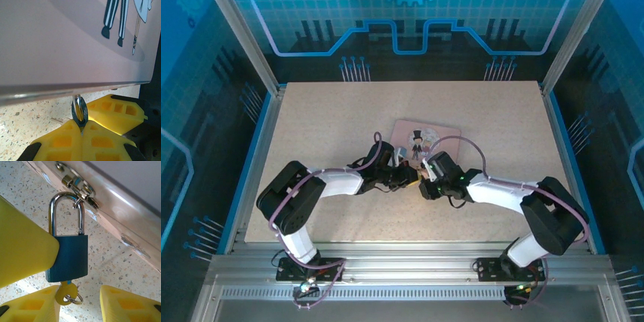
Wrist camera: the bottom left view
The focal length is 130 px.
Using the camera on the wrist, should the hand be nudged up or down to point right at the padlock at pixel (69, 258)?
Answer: Up.
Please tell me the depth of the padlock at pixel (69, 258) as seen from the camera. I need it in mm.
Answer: 71mm.
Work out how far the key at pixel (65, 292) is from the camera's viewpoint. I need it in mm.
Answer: 78mm.
